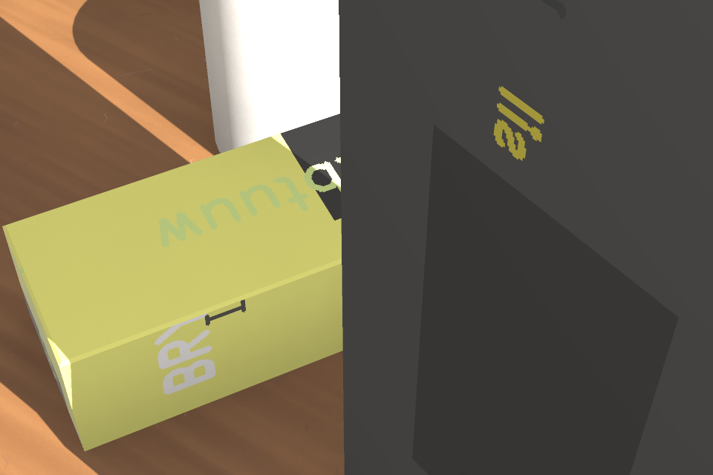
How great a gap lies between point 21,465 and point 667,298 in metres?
0.208

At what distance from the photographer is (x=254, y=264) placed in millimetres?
323

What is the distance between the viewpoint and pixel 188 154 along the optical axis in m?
0.401

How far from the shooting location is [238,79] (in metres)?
0.363

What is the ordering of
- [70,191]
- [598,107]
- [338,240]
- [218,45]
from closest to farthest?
[598,107]
[338,240]
[218,45]
[70,191]

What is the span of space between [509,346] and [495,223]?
0.026 m

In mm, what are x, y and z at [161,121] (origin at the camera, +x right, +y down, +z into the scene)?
(-61, -36, 410)

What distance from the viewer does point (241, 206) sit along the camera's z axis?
1.100 ft

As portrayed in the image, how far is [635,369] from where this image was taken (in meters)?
0.186

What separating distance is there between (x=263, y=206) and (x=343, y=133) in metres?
0.119

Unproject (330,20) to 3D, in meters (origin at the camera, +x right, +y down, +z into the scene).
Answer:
(-0.007, -0.057, 0.348)

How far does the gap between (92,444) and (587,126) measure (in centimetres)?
20.2

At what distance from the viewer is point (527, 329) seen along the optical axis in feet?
0.669

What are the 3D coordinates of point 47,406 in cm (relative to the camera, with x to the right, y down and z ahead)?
(-8.0, 4.4, 34.2)

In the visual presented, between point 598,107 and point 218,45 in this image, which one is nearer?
point 598,107

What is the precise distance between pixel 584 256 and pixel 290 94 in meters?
0.193

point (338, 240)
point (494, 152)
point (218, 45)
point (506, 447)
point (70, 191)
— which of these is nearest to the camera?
point (494, 152)

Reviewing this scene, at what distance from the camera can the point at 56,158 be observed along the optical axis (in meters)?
0.400

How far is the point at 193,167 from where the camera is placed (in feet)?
1.129

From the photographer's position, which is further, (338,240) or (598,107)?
(338,240)

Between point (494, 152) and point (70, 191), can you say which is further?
point (70, 191)

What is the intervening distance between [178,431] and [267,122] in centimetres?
9.2

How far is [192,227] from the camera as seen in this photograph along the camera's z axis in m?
0.331
